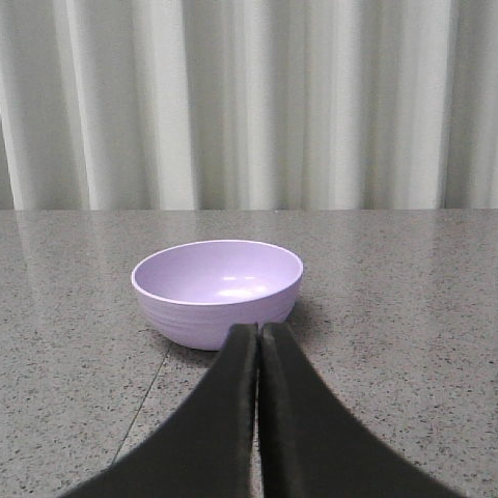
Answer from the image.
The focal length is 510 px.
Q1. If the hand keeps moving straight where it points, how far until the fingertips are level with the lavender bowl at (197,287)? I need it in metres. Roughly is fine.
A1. 0.30

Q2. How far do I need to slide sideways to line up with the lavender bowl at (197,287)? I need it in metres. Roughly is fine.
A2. left: 0.05

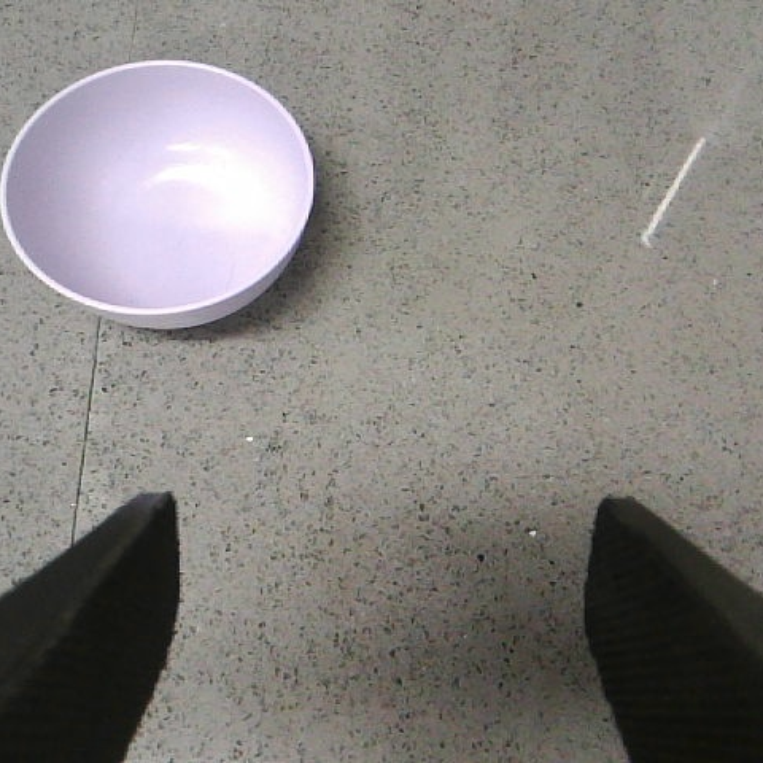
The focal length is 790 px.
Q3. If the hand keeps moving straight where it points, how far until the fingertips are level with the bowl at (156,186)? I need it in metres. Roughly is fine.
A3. 0.30

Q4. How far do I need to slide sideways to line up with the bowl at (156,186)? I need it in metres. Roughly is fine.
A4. left: 0.11

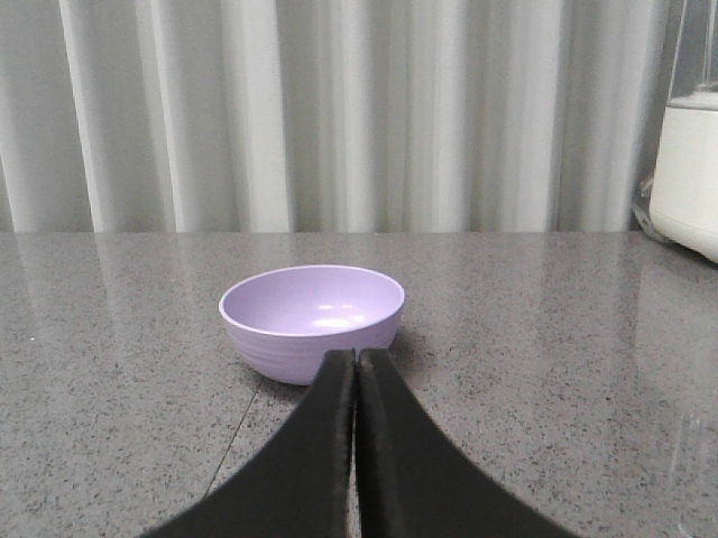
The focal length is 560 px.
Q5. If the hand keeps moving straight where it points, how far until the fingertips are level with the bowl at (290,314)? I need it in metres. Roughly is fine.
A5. 0.30

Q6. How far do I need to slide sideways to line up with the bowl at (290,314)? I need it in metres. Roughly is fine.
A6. left: 0.05

